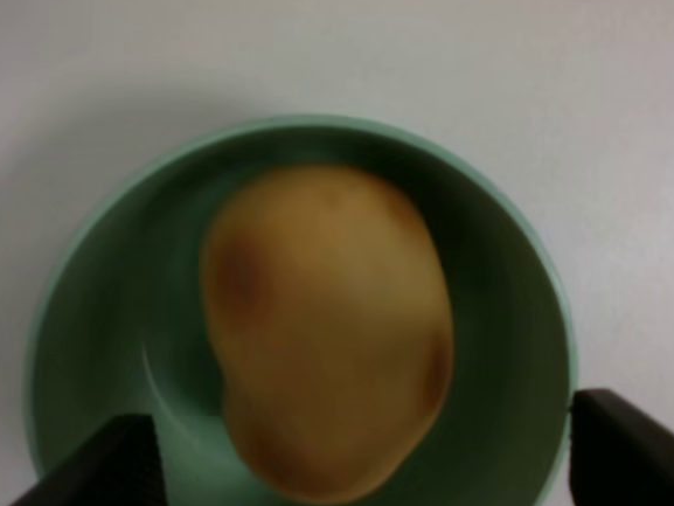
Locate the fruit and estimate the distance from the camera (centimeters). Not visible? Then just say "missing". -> (325,330), 15.1cm
